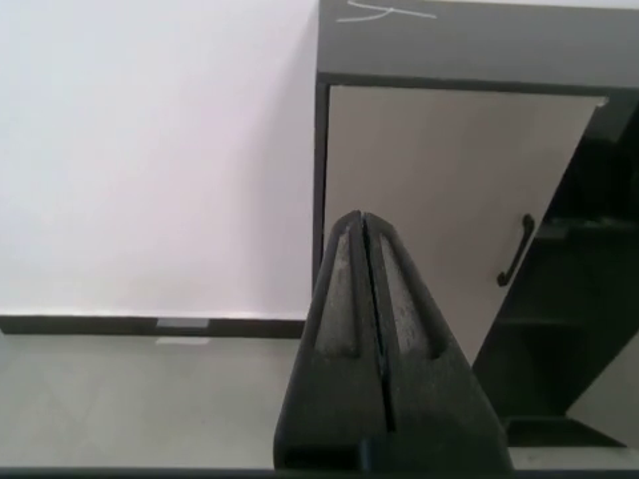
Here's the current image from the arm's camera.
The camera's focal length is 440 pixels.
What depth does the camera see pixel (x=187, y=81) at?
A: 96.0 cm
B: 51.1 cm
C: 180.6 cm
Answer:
B: 51.1 cm
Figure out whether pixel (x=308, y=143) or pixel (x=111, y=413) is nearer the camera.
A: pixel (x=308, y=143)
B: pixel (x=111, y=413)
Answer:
A: pixel (x=308, y=143)
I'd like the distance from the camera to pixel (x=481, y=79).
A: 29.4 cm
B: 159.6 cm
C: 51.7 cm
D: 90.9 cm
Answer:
A: 29.4 cm
